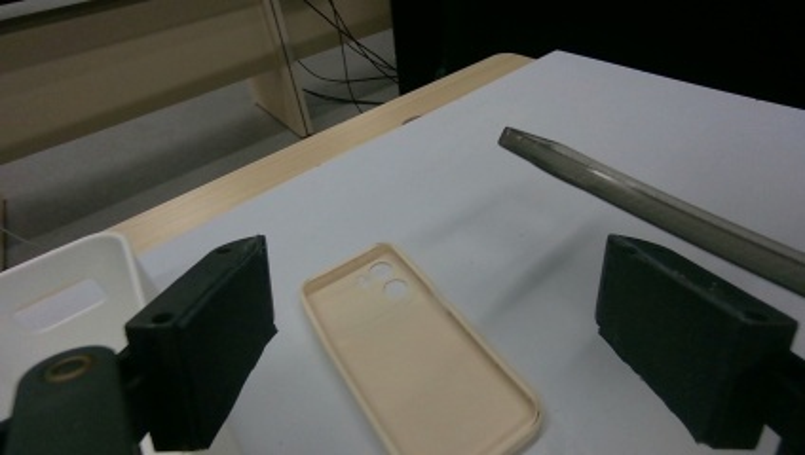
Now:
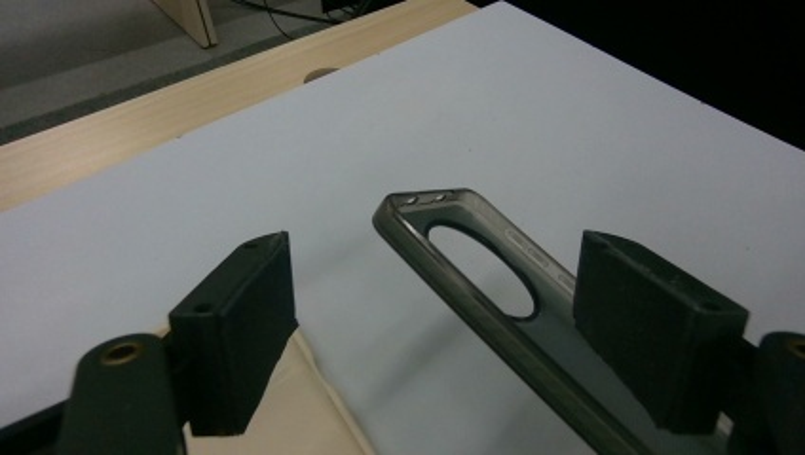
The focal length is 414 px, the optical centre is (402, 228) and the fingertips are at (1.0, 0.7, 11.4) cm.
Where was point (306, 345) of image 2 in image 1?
[428, 281]
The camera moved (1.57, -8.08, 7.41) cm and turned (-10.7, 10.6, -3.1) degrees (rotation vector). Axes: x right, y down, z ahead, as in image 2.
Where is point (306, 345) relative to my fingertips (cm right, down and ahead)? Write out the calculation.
Match in image 1: (428, 281)
Lens distortion: small
With the camera's turn undone = (428, 281) rotated by (10.7, -10.6, 3.1) degrees = (350, 203)
Parallax in y = 203 - 345 = -142 px
Pixels from centre = 203 - 228 = -25 px
Depth = (focal length * move down - pixels from centre * move ahead) / parallax = (414 * (-8.08) - (-25) * 7.41) / (-142) = (-3345.12 - (-185.25)) / (-142) = -3159.87 / (-142) = 22.3 cm
Right of the camera = (x - centre x) * depth / focal length = (306 - 402) * 22.3 / 414 = -5.2 cm
Down from the camera = (y - centre y) * depth / focal length = (345 - 228) * 22.3 / 414 = 6.3 cm
Offset = (right, down, depth) - fingertips = (-5.2, 6.3, 22.3) - (1.0, 0.7, 11.4) = (-6.2, 5.6, 10.9) cm
Is that point where the fingertips would close? no
